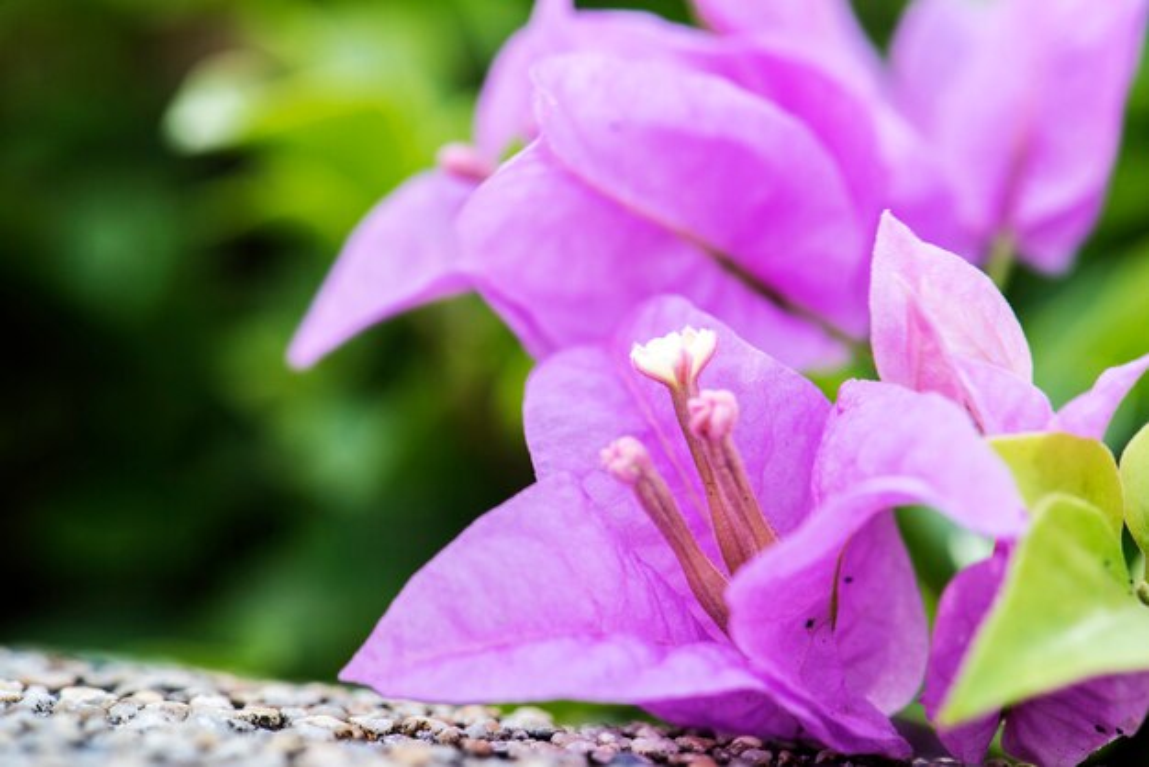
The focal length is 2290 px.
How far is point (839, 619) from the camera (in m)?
0.18
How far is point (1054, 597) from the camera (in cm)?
14.7
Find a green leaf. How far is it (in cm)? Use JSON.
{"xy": [1065, 470], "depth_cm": 16.2}
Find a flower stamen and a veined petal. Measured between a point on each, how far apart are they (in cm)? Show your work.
Flower stamen: pixel (669, 522), depth ~ 16.9 cm
Veined petal: pixel (544, 619), depth ~ 16.6 cm
Gap across the image ~ 1.2 cm
Depth gap = 16.9 - 16.6 = 0.3 cm
Straight-line distance = sqrt(gap across the image**2 + depth gap**2) = sqrt(1.2**2 + 0.3**2) = 1.2 cm
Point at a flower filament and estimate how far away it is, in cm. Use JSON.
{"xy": [709, 465], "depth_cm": 17.1}
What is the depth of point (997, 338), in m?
0.17
